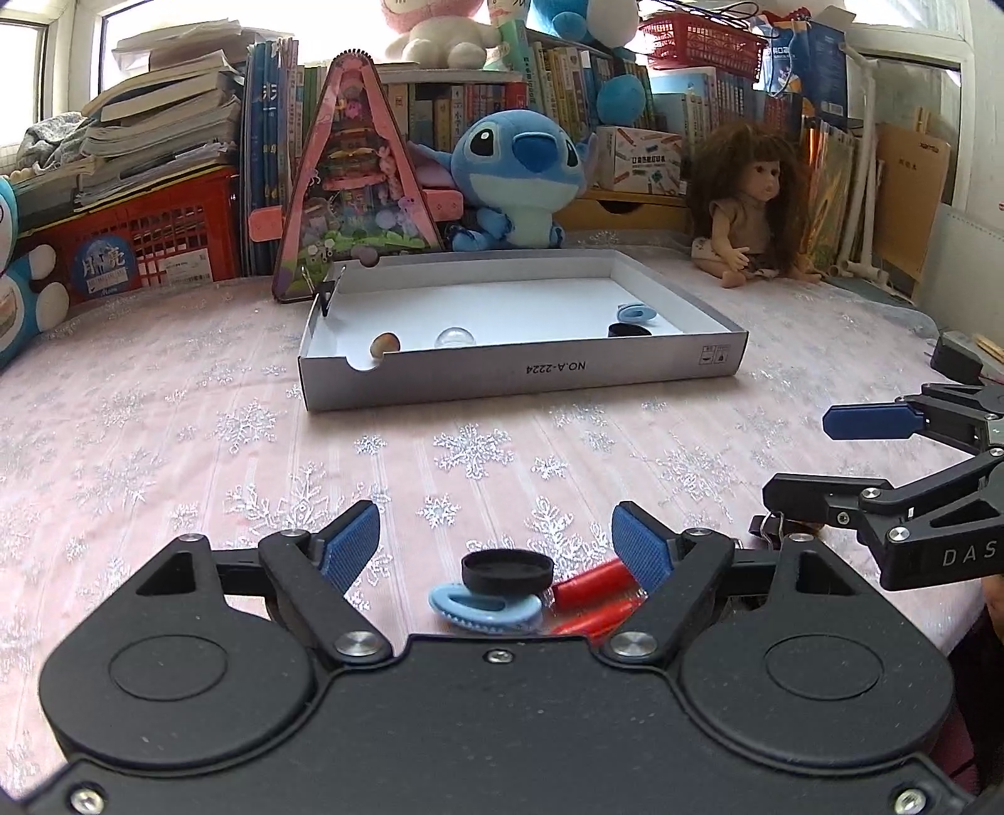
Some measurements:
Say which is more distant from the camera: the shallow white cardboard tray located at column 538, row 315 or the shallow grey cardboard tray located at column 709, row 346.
shallow white cardboard tray

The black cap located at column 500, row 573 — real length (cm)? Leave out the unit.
3.1

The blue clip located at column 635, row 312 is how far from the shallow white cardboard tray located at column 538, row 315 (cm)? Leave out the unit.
8.5

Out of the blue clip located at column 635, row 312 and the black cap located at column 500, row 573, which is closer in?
black cap

